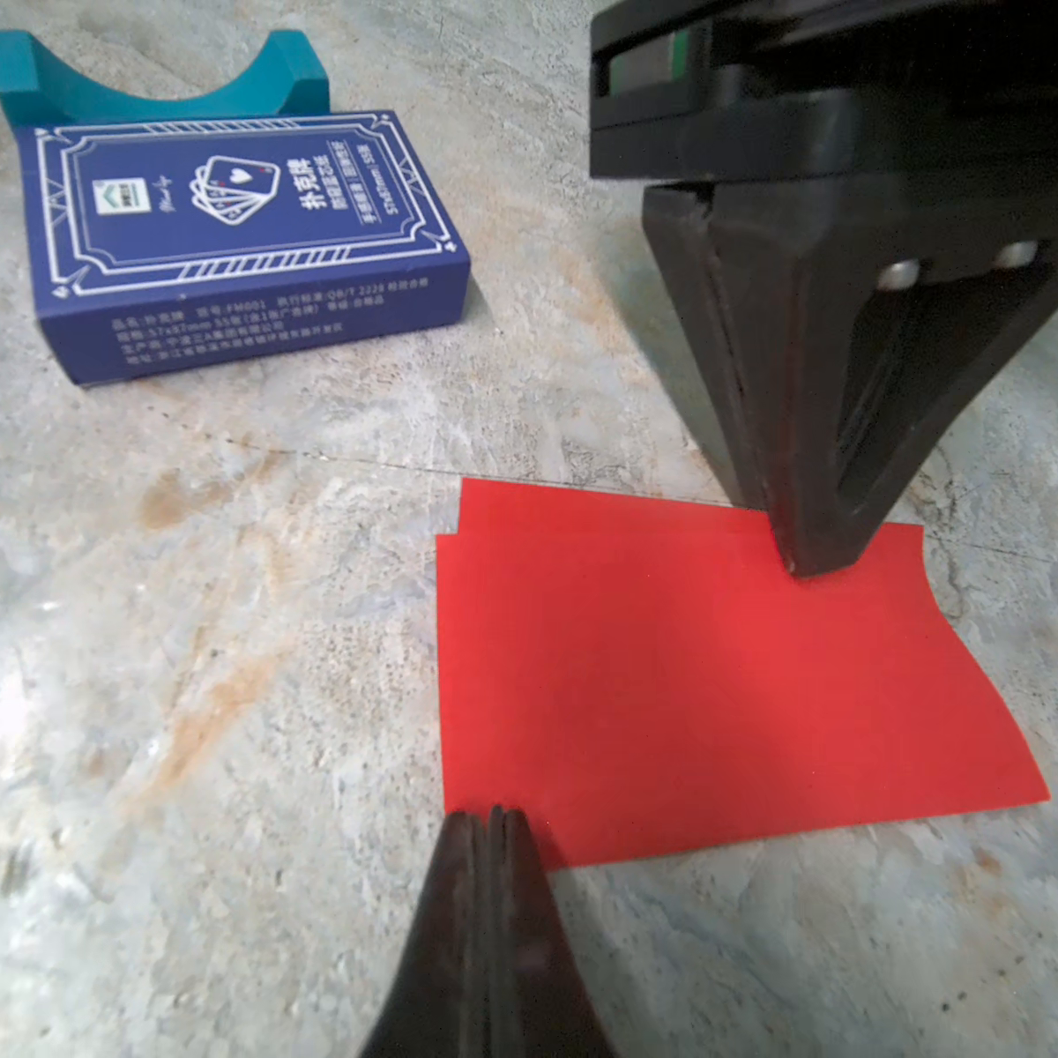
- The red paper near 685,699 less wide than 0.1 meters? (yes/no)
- yes
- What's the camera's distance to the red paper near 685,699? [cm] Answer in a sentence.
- In this image, the depth of the red paper near 685,699 is roughly 11.6 centimeters.
